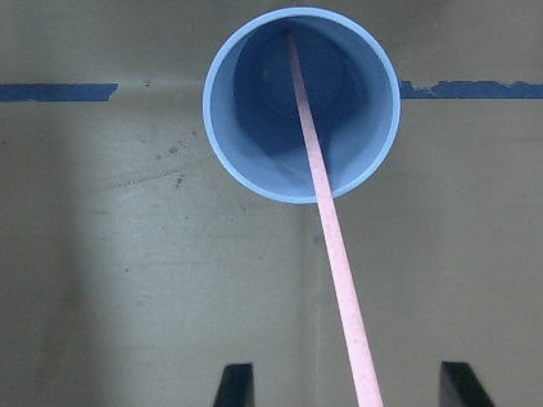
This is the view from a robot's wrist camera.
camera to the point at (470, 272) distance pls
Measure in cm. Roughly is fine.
37
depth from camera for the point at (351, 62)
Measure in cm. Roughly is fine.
31
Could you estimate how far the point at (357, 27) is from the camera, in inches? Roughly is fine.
9
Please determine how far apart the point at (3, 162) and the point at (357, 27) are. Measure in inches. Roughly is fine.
9
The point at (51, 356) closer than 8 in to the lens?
no
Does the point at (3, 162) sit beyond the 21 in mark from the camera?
no
